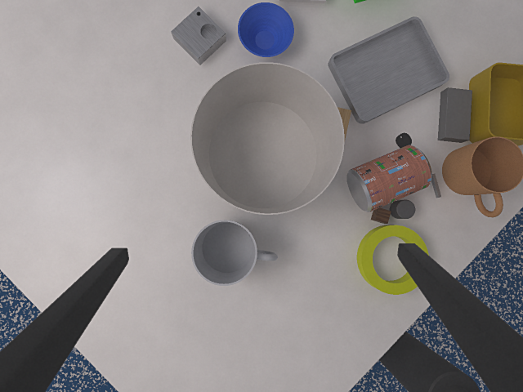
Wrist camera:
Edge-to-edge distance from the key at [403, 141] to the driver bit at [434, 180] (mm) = 37
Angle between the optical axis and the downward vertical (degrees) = 4
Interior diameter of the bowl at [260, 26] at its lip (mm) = 86
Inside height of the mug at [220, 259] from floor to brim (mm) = 80
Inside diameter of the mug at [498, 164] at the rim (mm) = 82
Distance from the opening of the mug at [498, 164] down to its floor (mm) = 71
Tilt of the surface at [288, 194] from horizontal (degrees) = 0
